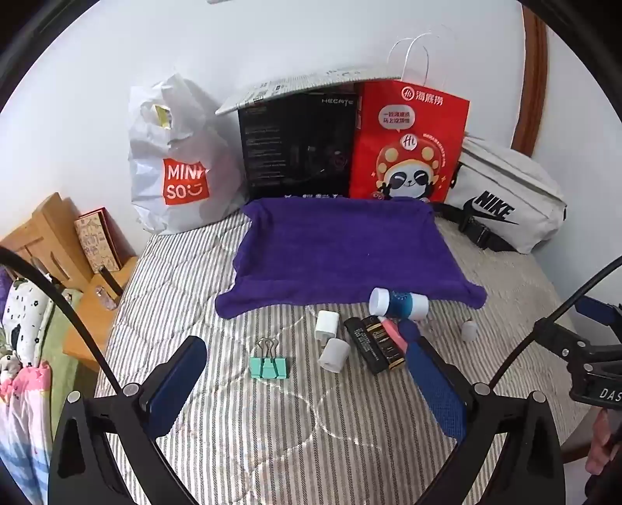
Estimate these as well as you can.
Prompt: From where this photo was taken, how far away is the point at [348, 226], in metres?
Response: ~0.433 metres

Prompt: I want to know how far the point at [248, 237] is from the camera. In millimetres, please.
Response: ~369 millimetres

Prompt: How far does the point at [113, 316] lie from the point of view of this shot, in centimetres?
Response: ~48.7 centimetres

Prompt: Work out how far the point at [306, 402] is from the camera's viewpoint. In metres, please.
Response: ~0.238 metres

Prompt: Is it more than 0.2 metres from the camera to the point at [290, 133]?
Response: Yes

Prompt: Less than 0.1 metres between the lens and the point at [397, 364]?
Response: No

